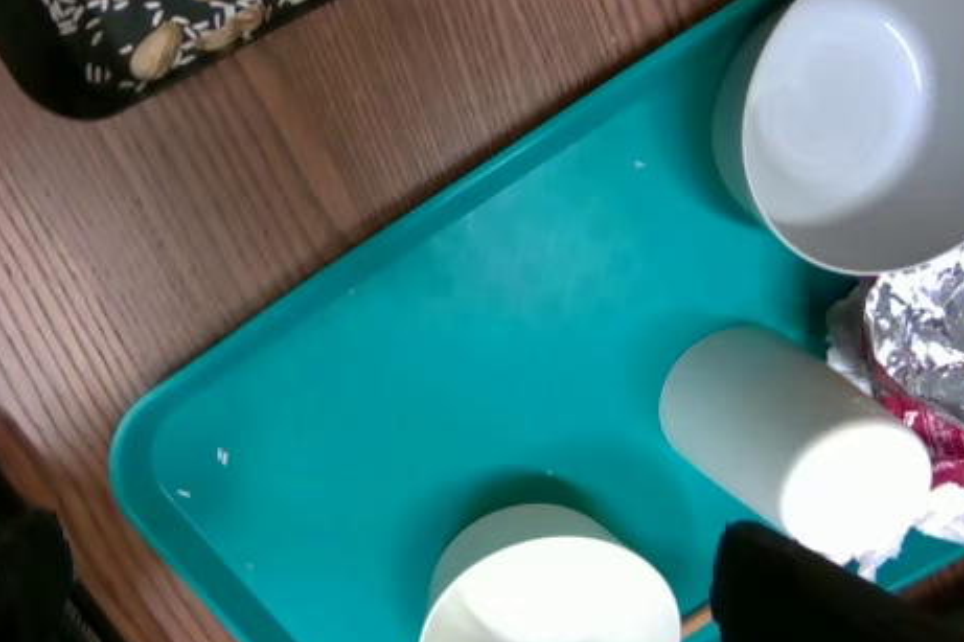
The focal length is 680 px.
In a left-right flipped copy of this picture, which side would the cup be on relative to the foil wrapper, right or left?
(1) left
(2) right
(2) right
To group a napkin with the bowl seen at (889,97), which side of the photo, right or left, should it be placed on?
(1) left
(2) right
(2) right
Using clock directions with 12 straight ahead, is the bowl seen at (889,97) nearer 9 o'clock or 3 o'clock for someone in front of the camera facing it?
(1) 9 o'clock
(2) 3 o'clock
(1) 9 o'clock
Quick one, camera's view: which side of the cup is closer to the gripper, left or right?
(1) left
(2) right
(1) left
